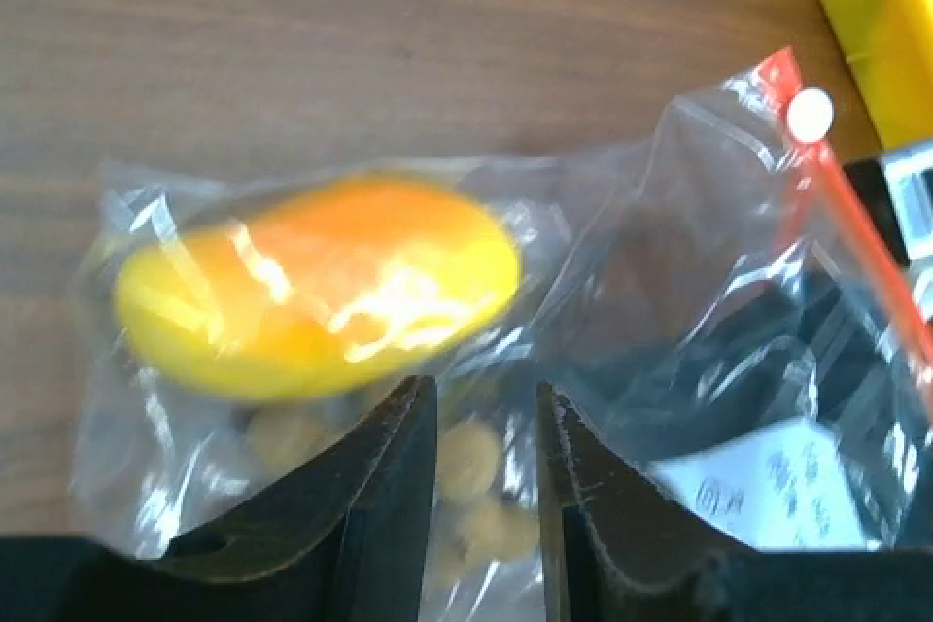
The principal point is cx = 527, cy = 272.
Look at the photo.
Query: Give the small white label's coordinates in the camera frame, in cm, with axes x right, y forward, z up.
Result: 7.6, 23.4, -6.7
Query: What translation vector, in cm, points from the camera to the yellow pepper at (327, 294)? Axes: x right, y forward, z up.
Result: -5.3, 20.1, -0.6
